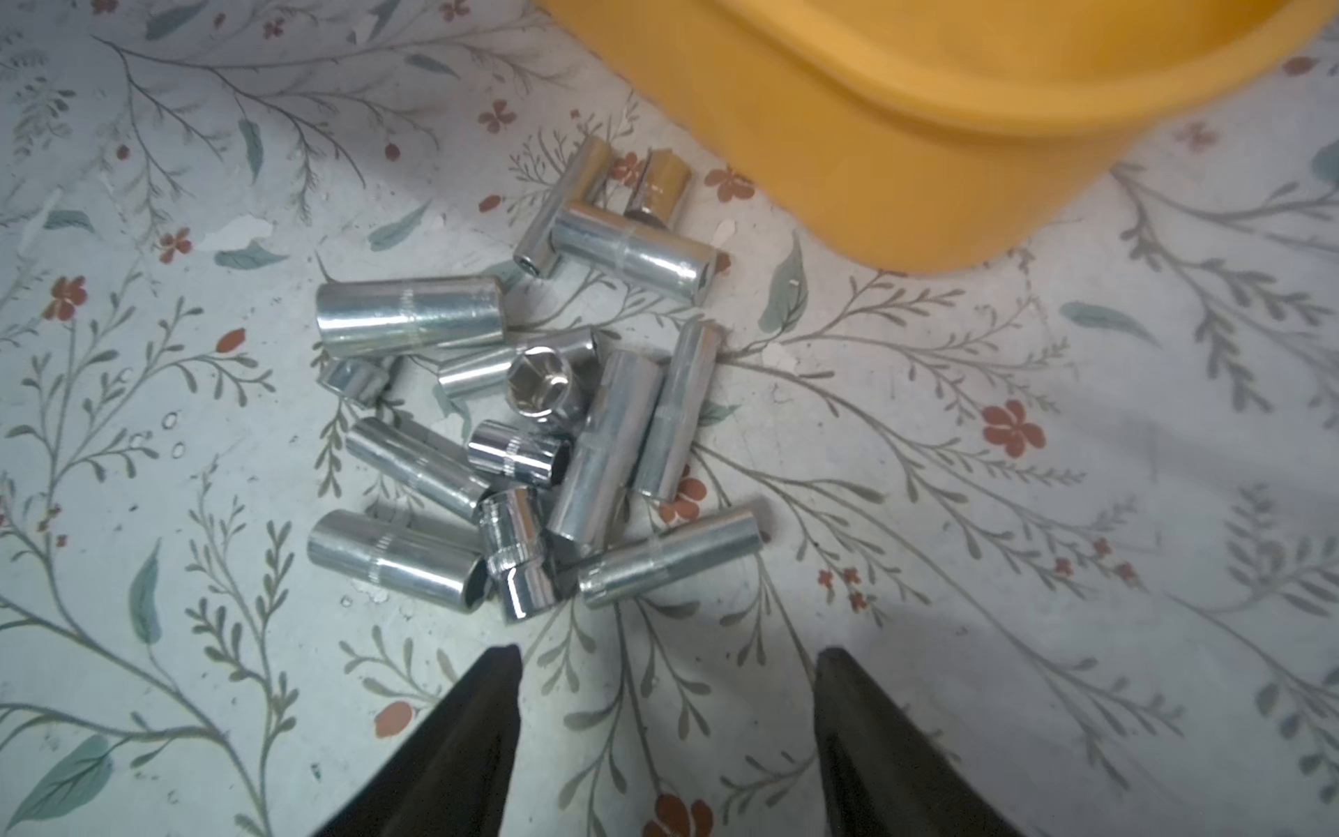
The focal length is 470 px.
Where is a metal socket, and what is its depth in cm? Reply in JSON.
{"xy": [521, 434], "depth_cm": 13.1}
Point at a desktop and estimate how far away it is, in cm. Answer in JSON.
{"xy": [1051, 615], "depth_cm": 11.1}
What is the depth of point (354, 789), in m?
0.121
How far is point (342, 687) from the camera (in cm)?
12.8
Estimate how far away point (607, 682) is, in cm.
12.0
